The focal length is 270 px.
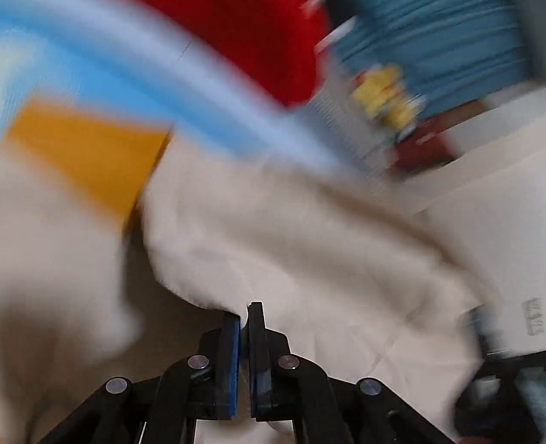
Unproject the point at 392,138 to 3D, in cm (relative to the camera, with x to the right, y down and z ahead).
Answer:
(67.7, -47.1, 134.4)

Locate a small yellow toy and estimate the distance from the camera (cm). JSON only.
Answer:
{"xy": [384, 93], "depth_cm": 116.4}

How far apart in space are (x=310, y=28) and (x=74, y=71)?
1.474 ft

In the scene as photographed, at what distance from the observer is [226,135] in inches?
17.66

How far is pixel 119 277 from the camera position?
175 millimetres

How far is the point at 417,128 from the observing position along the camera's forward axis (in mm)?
1311

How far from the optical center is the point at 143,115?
12.24 inches

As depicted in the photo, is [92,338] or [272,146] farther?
[272,146]

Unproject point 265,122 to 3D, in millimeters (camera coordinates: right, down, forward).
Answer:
(-12, -216, 552)

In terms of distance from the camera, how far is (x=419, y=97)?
5.373 ft

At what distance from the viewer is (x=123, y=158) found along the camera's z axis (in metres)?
0.222

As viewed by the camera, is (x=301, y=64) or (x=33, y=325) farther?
(x=301, y=64)

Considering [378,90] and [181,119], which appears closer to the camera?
[181,119]

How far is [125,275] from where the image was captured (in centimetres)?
17.9

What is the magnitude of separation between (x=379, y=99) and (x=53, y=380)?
1466mm

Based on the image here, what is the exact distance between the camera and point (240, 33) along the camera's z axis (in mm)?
458

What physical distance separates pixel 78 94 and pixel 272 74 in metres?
0.421

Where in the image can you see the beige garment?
(290, 241)

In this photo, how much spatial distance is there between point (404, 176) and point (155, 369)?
1.566m
